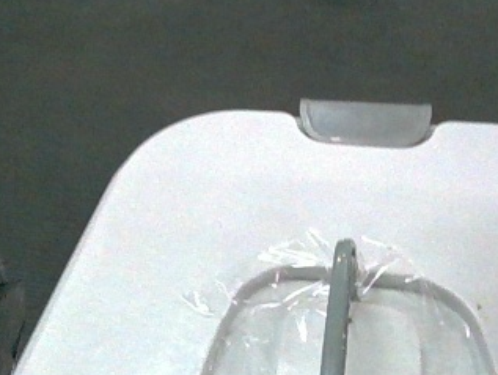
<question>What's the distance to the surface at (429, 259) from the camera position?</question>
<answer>It's 25.4 cm away.</answer>
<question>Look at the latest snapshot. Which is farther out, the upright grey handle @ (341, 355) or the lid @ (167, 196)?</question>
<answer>The lid, I'd say.</answer>
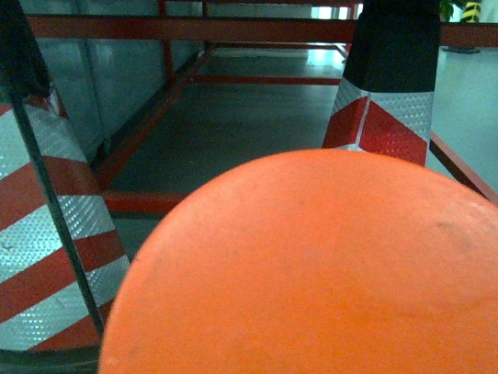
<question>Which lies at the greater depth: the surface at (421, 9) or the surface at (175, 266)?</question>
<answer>That would be the surface at (421, 9).</answer>
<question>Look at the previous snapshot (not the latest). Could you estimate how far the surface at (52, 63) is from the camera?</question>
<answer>Looks like 40.8 cm.</answer>
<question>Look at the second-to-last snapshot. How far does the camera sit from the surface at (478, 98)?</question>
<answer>Roughly 34.9 cm from the viewpoint.</answer>
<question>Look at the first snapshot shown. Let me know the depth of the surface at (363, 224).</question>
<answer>Estimated at 27.0 cm.</answer>
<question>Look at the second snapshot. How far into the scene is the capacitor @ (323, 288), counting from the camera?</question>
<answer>6.6 cm, roughly.</answer>
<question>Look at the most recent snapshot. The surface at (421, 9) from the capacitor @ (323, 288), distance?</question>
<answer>Looks like 51.0 cm.</answer>
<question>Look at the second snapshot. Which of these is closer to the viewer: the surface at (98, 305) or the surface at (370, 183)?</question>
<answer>It's the surface at (370, 183).</answer>
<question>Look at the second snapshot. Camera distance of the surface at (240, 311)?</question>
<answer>6.6 cm or so.</answer>
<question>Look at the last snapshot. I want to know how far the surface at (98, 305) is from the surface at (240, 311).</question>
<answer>Just about 61.2 cm.</answer>
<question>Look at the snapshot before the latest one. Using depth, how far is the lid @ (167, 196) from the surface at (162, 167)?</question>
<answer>approx 1.9 cm</answer>
